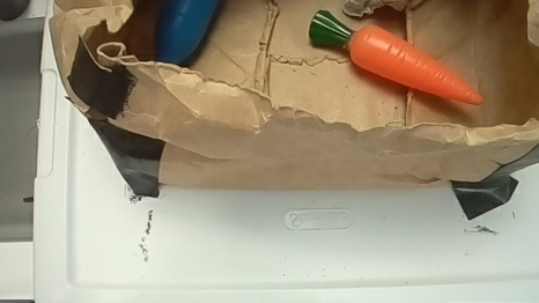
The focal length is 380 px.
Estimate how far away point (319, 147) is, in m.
0.157
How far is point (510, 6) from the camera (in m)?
0.245
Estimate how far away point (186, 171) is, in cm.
24.0
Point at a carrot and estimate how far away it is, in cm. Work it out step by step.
Position in the image: (382, 52)
Opposite edges: (313, 21), (483, 99)
Size in pixels = √((483 - 313)² + (99 - 21)²) = 187 px
Actual size ≈ 12.7 cm
Depth = focal length × actual size / size in pixels = 380 × 12.7 / 187 = 25.8 cm
